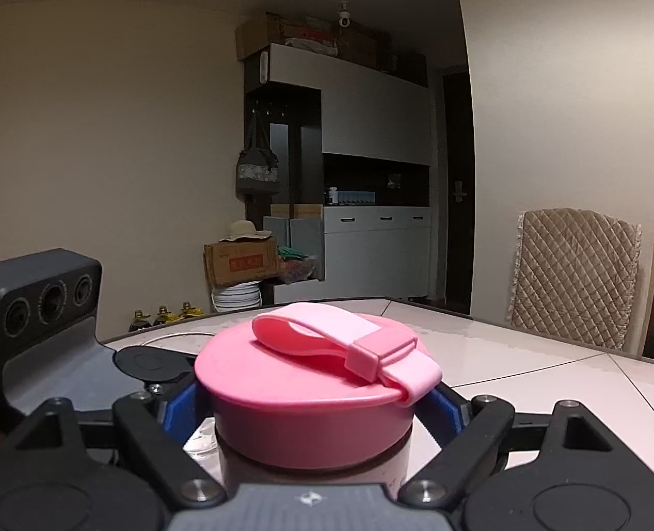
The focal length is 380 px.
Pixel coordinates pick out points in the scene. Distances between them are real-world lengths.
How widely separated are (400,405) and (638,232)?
1.209 meters

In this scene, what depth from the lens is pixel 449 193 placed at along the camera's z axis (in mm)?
3265

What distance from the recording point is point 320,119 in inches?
98.30

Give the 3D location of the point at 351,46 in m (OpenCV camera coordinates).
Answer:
(0.190, -1.626, 2.529)

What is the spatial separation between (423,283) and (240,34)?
245.1 centimetres

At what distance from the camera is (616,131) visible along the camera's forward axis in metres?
0.964

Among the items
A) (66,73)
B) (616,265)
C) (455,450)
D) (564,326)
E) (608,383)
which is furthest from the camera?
(66,73)

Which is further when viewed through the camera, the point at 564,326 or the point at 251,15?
the point at 251,15

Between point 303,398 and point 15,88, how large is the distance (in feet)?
8.566

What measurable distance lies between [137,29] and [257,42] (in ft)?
2.690

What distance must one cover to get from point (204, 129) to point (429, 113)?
191.7cm

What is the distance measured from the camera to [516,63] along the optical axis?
121.3 cm

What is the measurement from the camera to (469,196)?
3097 millimetres

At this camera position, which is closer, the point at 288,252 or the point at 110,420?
the point at 110,420

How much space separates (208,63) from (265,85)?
456 mm

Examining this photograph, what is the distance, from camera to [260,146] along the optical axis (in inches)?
100.78

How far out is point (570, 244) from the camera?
1049mm

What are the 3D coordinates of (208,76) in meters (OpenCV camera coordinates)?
(-0.784, -1.292, 2.305)

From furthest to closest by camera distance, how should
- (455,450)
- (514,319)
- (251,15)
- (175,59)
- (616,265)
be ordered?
1. (251,15)
2. (175,59)
3. (514,319)
4. (616,265)
5. (455,450)

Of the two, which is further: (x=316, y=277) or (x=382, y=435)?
(x=316, y=277)

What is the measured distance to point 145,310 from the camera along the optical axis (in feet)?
7.376

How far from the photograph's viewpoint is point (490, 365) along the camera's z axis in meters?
0.472

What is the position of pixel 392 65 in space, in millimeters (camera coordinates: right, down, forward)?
(537, -1638, 2818)
